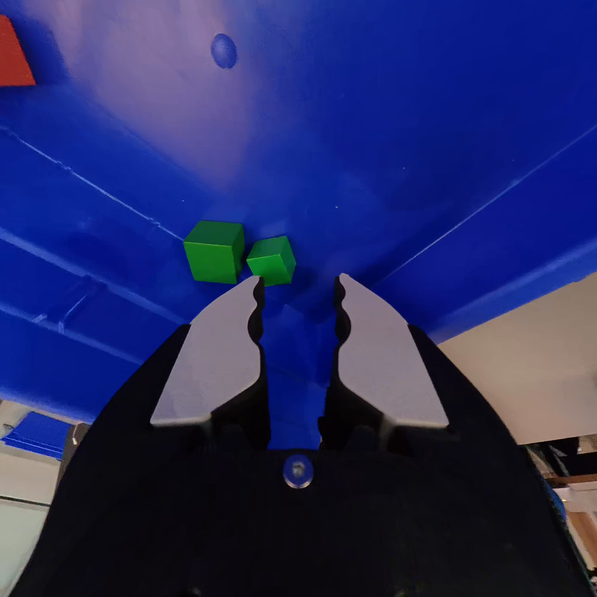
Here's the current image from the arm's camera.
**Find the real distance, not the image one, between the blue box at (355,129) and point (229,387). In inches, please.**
4.5

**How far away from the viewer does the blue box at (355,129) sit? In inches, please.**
4.3

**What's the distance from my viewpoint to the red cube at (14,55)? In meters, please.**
0.097

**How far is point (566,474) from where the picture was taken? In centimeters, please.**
142.1

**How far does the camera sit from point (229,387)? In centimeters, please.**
6.9

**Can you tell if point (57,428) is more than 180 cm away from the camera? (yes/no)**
No.

